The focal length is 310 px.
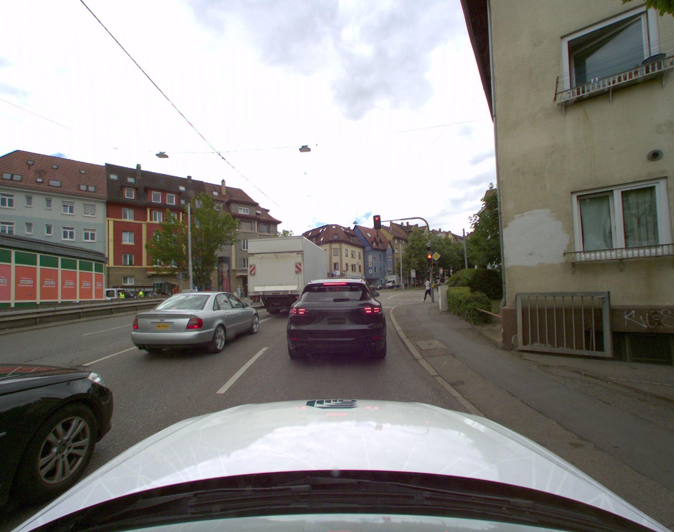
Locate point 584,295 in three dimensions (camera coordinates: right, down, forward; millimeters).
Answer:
(4395, 529, 5639)

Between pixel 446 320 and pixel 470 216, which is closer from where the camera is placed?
pixel 446 320

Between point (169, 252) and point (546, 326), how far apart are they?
2944 centimetres

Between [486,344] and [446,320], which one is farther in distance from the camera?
[446,320]

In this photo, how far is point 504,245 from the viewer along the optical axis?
651 centimetres

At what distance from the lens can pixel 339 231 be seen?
72.0 meters

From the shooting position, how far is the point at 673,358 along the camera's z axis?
518 cm

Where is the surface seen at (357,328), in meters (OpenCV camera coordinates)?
(0.35, 1.12, 5.55)

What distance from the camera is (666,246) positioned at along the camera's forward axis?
17.4 feet

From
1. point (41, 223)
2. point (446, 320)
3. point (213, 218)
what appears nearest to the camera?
point (446, 320)

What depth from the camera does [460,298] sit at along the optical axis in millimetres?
9801

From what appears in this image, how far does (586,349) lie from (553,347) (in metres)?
0.47

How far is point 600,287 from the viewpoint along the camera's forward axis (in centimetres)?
566

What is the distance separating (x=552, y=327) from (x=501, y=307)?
2.93ft

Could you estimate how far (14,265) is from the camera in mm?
12877

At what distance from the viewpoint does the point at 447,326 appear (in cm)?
899

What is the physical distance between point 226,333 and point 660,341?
8.33m

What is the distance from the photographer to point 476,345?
21.5ft

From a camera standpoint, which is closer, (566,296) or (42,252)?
(566,296)

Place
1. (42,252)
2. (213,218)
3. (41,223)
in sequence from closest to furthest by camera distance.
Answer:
1. (42,252)
2. (213,218)
3. (41,223)

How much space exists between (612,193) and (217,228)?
2941 centimetres

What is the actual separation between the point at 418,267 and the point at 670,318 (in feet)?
197

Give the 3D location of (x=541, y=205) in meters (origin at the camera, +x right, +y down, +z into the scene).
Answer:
(3.97, -1.15, 6.24)
